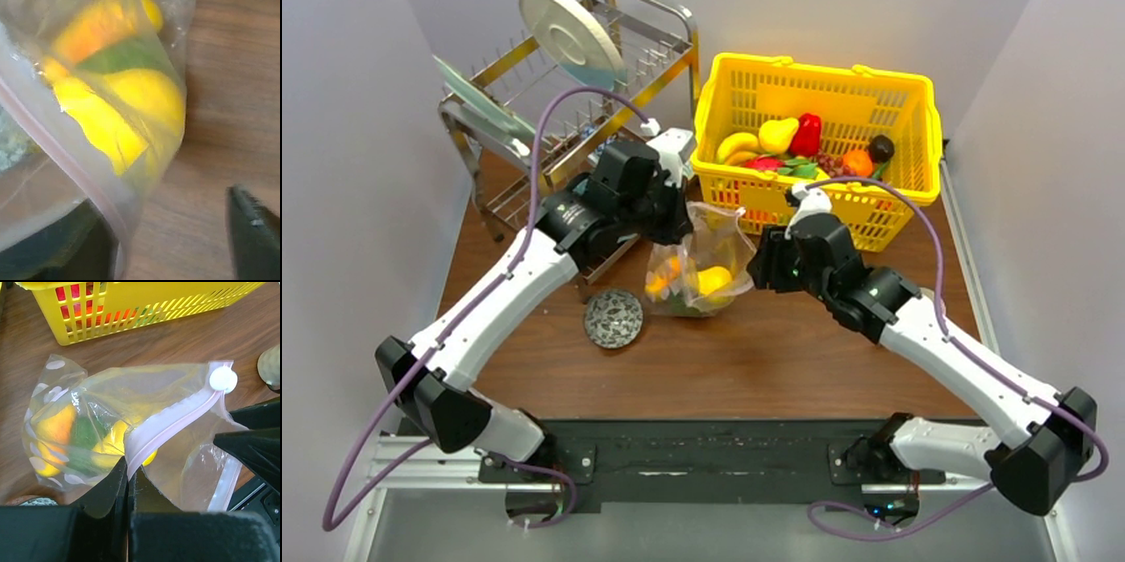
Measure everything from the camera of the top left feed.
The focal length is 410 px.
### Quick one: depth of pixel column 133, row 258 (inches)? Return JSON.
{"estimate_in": 15.0}

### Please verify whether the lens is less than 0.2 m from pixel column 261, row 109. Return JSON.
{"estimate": false}

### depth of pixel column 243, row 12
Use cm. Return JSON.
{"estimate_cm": 35.5}

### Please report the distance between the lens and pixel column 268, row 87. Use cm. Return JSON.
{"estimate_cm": 34.2}

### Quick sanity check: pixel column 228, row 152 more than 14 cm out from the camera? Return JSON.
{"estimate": true}

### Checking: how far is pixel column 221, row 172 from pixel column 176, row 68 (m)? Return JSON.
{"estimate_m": 0.101}

